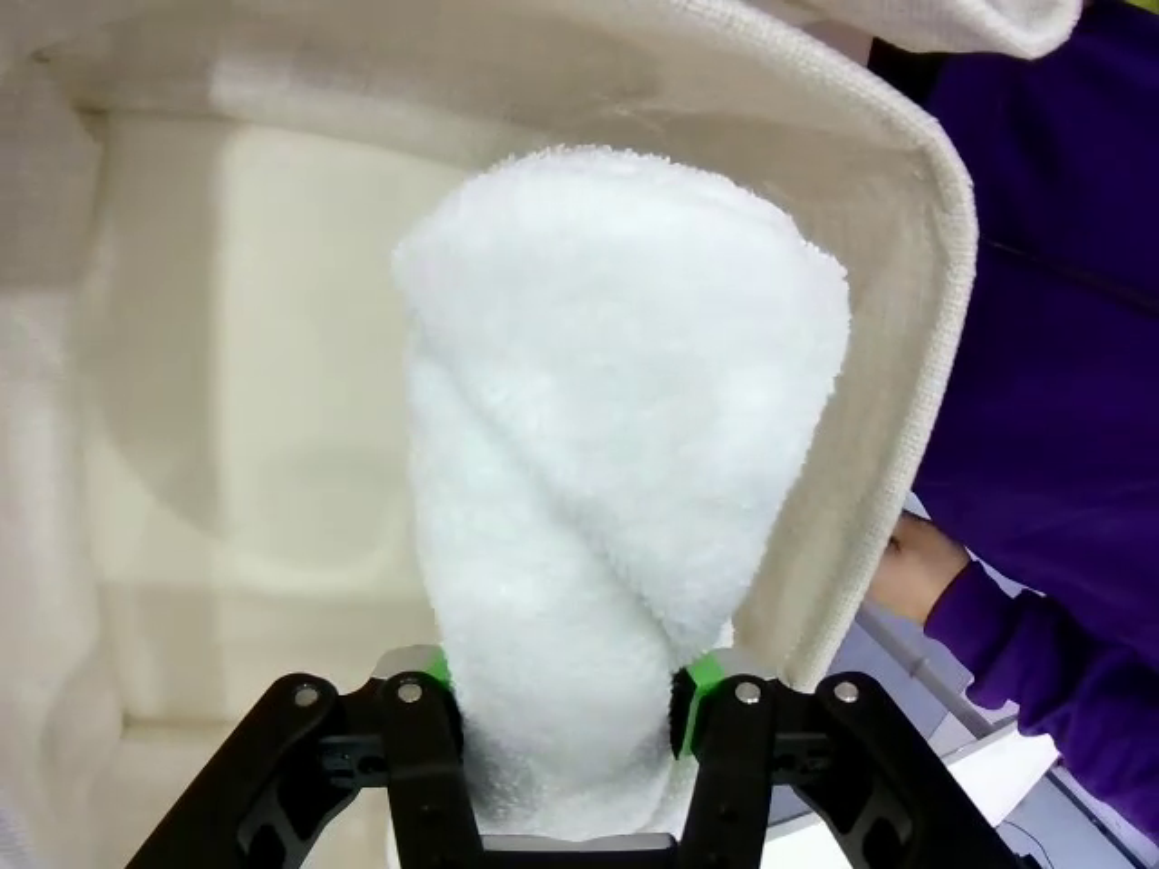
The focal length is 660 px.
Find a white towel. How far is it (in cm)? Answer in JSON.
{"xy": [607, 455], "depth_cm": 9.4}
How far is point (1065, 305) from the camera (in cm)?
23.4
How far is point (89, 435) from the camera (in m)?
0.170
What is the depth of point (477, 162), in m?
0.181
